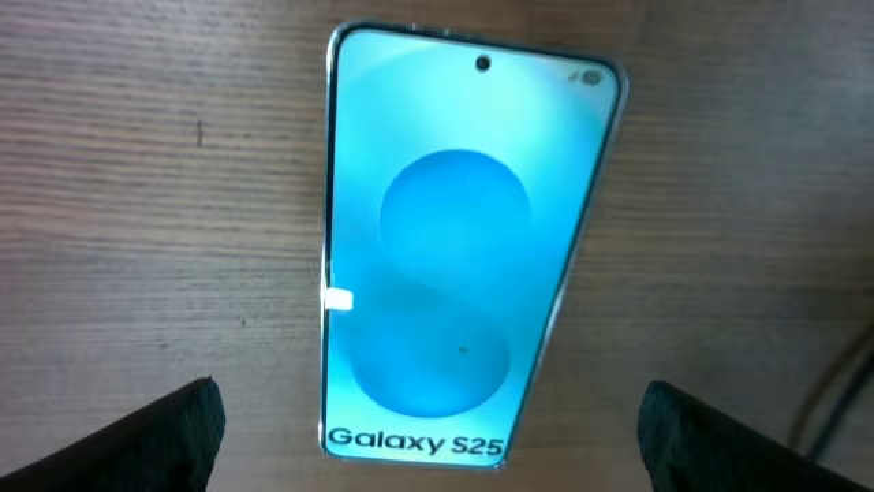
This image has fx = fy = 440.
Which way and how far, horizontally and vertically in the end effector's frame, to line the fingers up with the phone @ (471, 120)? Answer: 0.9 centimetres right, 5.2 centimetres up
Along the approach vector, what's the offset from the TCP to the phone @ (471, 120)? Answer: about 3.8 centimetres
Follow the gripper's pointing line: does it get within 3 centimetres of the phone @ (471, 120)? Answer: no
